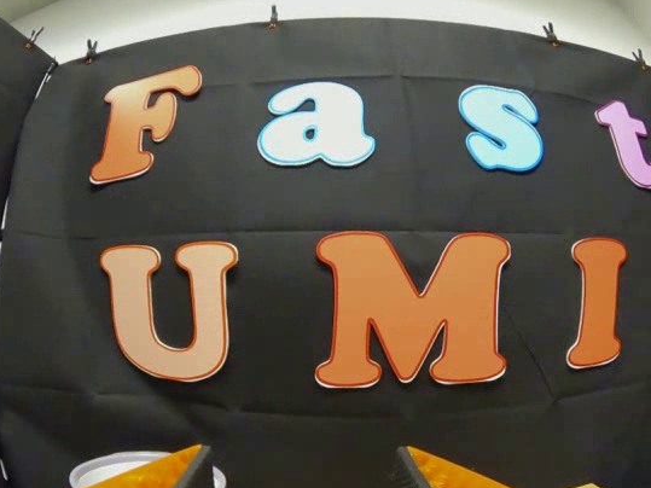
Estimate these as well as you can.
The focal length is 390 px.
How far away does the surface at (108, 80) sit from the point where this was shot in centimetres? Round it. Tell me briefly.
Close to 87 cm.
What's the 3D distance the surface at (168, 319) to the surface at (162, 245) in centimetres? Round it. Tell me briefly.
Close to 17 cm.
How far off is the surface at (203, 294) from whoever took this picture in centimetres? Round it. Answer in a sentence.
The surface at (203, 294) sits about 68 cm away.
Depth to the surface at (134, 389), please. Measure in centimetres. Round it. Tell me briefly.
Estimated at 63 cm.
